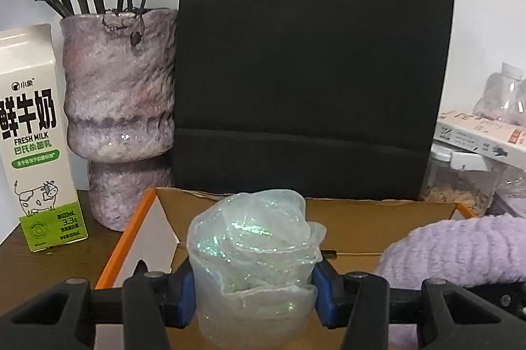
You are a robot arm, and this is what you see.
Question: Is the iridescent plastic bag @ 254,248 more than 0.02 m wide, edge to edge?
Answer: Yes

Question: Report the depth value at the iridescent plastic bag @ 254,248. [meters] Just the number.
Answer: 0.113

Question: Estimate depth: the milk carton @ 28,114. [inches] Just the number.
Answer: 11.2

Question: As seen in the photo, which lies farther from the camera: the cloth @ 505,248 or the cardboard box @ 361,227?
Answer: cardboard box

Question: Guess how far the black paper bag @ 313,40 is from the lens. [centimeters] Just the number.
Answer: 30.0

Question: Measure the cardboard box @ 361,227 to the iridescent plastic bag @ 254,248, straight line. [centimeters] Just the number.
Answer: 26.8

